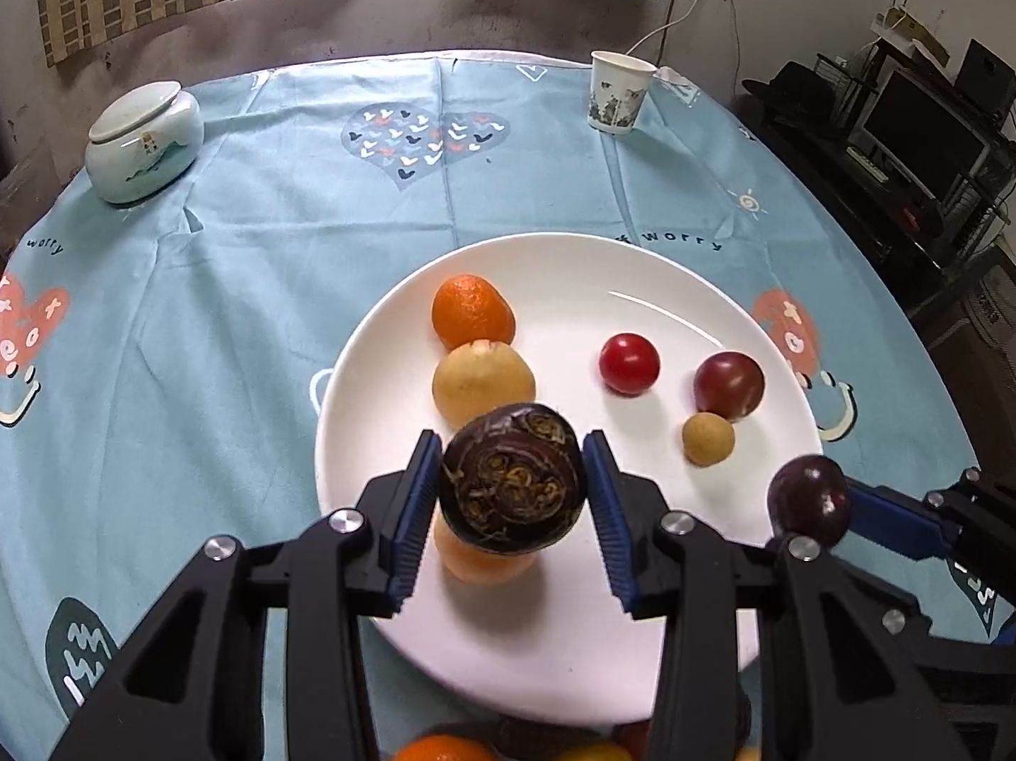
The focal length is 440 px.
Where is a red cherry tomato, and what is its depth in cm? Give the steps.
Location: (628, 362)
Opposite edges: (605, 387), (650, 342)
Apparent size = sqrt((650 - 605)^2 + (387 - 342)^2) = 64 px
Real size: about 3.3 cm
Depth = focal length * real size / apparent size = 440 * 3.3 / 64 = 22.7 cm
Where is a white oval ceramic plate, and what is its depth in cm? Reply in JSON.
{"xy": [553, 651], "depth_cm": 14.5}
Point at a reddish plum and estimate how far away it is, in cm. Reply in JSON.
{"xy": [728, 384], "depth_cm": 20.4}
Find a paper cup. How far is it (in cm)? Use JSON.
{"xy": [621, 92], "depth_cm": 39.7}
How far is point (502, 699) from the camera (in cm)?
11.3
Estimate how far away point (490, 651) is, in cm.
14.0
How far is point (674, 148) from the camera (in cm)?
43.4
